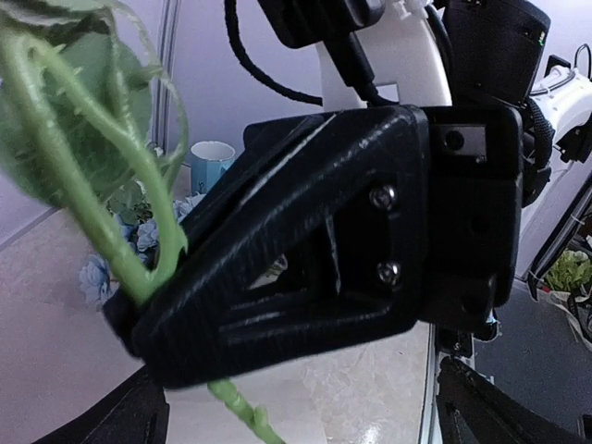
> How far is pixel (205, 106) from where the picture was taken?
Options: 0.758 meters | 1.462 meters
0.758 meters
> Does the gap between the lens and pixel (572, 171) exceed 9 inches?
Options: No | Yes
Yes
